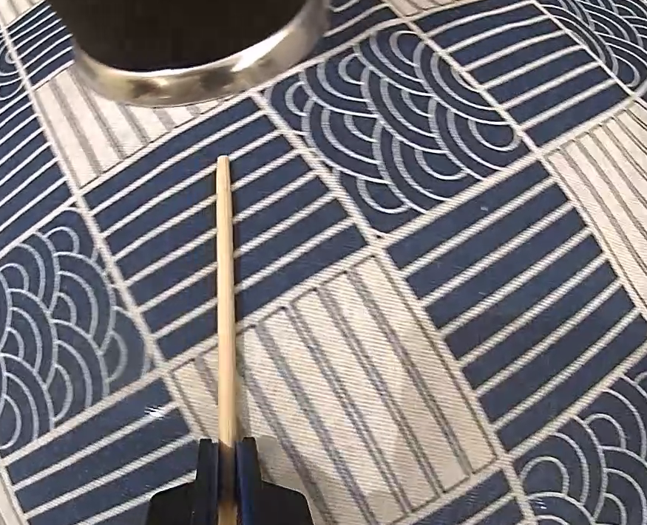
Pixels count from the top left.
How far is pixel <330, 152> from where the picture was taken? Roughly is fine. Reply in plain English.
Maybe 15 centimeters.
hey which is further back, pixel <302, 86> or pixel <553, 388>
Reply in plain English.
The more distant is pixel <302, 86>.
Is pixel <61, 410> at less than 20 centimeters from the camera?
Yes
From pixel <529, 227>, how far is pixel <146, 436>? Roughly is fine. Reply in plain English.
Just about 14 centimeters.
